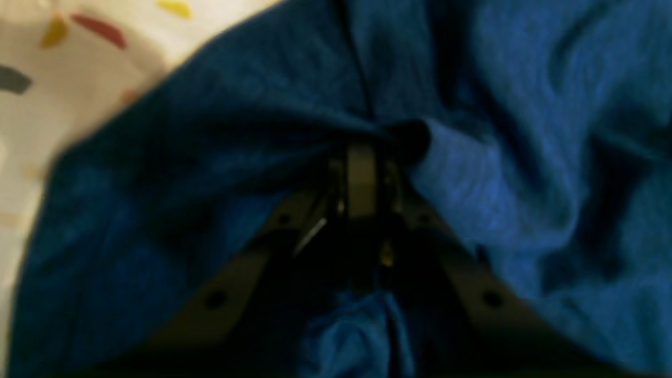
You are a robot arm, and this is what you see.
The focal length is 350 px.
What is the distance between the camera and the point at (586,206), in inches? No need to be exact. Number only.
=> 5
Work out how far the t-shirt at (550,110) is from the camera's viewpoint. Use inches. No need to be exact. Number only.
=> 4
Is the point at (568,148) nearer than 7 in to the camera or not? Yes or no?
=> yes
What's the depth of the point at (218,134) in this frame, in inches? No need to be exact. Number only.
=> 4
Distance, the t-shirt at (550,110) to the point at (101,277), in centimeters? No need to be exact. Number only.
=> 15
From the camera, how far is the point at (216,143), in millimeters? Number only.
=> 102
